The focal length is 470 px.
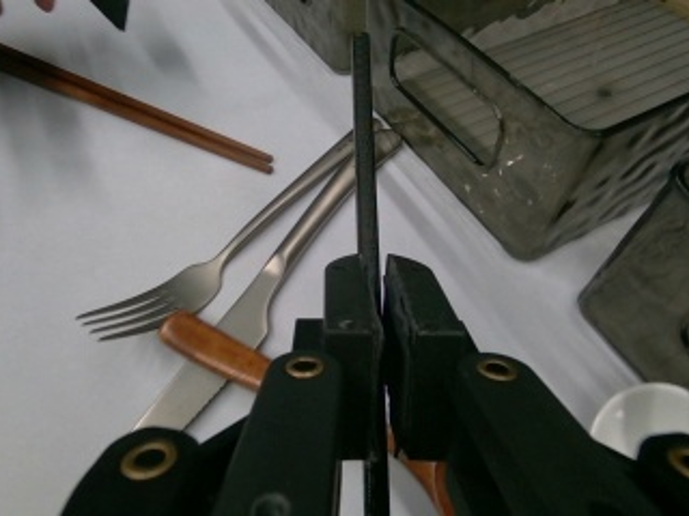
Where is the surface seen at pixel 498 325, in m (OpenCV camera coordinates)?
(0.065, 0.029, 0.201)

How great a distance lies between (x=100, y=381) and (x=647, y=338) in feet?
0.699

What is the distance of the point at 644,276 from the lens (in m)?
0.164

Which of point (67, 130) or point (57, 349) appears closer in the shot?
point (57, 349)

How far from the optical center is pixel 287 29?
34.6cm

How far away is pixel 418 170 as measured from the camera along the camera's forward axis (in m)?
0.255

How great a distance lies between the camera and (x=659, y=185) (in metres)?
0.225

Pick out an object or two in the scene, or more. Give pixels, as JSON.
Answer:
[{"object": "thin black chopstick", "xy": [362, 140]}]

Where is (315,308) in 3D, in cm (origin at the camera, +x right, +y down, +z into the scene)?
(-1.3, 2.2, 20.7)

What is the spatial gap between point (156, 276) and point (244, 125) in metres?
0.113

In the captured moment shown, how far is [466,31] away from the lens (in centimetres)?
30.0

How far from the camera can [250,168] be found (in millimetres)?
260

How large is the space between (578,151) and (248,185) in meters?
0.160

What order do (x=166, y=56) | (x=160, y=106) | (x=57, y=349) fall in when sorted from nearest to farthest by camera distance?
(x=57, y=349) → (x=160, y=106) → (x=166, y=56)

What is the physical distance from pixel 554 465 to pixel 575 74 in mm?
312

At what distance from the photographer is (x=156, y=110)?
0.285m

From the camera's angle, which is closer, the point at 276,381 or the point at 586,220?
the point at 276,381

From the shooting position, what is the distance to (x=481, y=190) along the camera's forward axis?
0.722 ft
